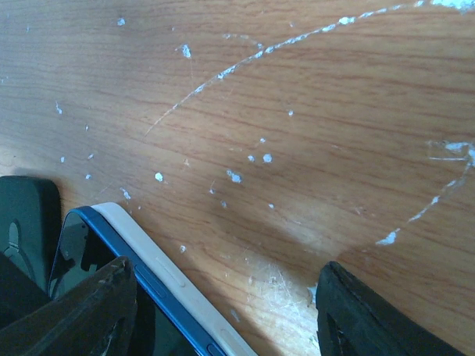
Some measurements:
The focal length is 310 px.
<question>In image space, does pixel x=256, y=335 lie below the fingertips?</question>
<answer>yes</answer>
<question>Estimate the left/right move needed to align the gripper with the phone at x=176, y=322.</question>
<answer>left by 1.9 cm</answer>
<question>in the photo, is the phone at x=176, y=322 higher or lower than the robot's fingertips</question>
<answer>lower</answer>
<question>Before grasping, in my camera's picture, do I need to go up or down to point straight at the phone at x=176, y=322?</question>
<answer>down</answer>
